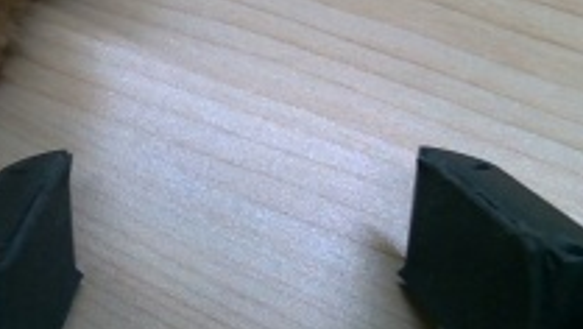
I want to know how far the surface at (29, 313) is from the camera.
The surface at (29, 313) appears at a camera distance of 2.7 in.
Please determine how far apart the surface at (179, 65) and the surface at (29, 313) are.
The direct distance between the surface at (179, 65) and the surface at (29, 313) works out to 2.9 in.
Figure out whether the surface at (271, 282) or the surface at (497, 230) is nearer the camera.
Of the surface at (497, 230) and the surface at (271, 282), nearest the camera position is the surface at (497, 230).
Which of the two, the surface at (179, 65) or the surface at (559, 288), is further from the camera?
Of the surface at (179, 65) and the surface at (559, 288), the one sitting further away is the surface at (179, 65).
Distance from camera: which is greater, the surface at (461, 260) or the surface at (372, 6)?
Between the surface at (461, 260) and the surface at (372, 6), the more distant from the lens is the surface at (372, 6).
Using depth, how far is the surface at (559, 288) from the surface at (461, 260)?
The Euclidean distance from the surface at (559, 288) to the surface at (461, 260) measures 0.6 in.
